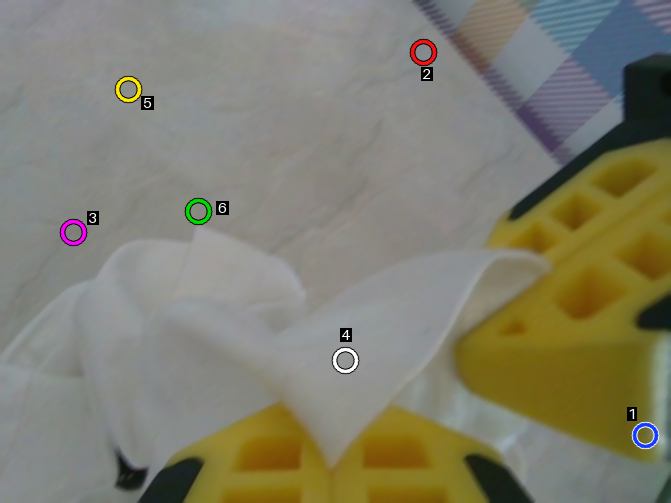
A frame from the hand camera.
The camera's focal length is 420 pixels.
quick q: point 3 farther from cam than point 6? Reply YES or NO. NO
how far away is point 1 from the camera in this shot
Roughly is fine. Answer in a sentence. The camera is 7 centimeters from point 1.
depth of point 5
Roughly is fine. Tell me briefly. Roughly 38 centimeters from the viewpoint.
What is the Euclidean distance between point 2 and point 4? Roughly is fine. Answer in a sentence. The distance is about 62 centimeters.
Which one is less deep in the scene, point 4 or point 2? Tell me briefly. Going with point 4.
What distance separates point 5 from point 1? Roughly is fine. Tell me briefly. Estimated: 44 centimeters.
